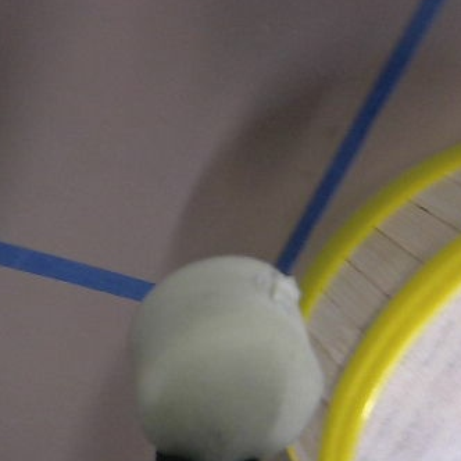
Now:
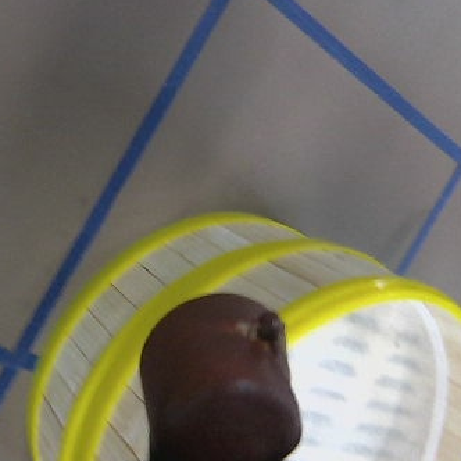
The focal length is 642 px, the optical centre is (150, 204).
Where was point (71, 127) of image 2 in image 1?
[319, 32]
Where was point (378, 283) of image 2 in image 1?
out of view
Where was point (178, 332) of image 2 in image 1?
moved
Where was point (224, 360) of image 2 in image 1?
out of view
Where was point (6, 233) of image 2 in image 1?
[242, 175]
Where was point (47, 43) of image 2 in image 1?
out of view
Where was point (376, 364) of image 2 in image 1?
out of view
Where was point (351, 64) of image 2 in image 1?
out of view
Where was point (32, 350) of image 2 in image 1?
hidden
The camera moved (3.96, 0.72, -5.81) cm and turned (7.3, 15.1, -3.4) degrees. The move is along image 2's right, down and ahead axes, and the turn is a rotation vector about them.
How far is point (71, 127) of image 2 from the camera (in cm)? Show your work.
In image 1: (319, 32)
Lens distortion: small
With the camera's turn undone = (319, 32) rotated by (-7.3, -15.1, 3.4) degrees = (151, 127)
Disparity in x = 151 - 71 = 80 px
Pixels from centre = 151 - 150 = 1 px
Depth = (focal length · move right - pixels from centre · move ahead) / disparity = (642 · 3.96 - 1 · (-5.81)) / 80 = (2542.32 - (-5.81)) / 80 = 2548.13 / 80 = 31.9 cm
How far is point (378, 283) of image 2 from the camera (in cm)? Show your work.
In image 1: out of view, so can't triangulate
Depth ≈ 27.7 cm
